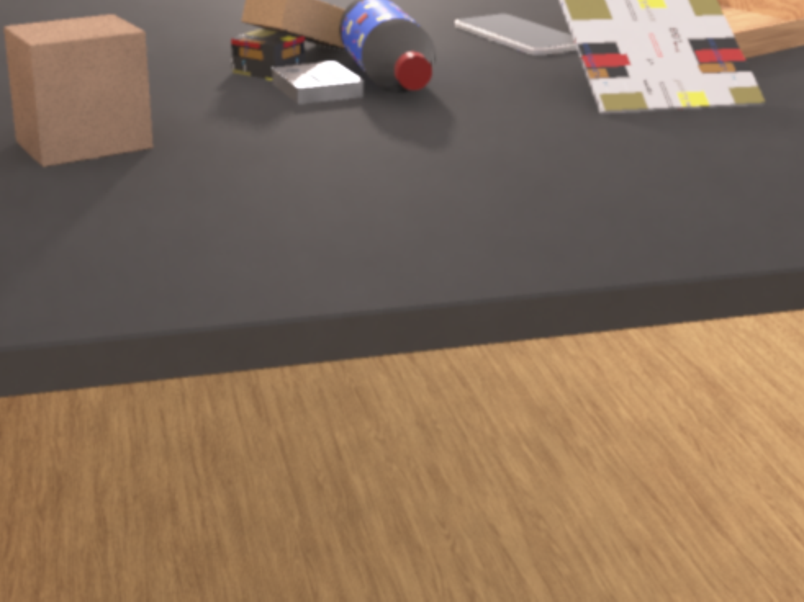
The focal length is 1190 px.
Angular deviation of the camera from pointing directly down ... 64 degrees
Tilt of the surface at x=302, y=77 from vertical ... 88 degrees
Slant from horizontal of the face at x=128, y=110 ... 90 degrees
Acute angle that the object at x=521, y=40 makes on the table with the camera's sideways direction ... 58 degrees
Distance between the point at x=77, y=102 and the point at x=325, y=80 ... 24 cm
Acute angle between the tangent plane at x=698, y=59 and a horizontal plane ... 32 degrees
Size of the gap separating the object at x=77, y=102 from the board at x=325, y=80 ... 15 cm
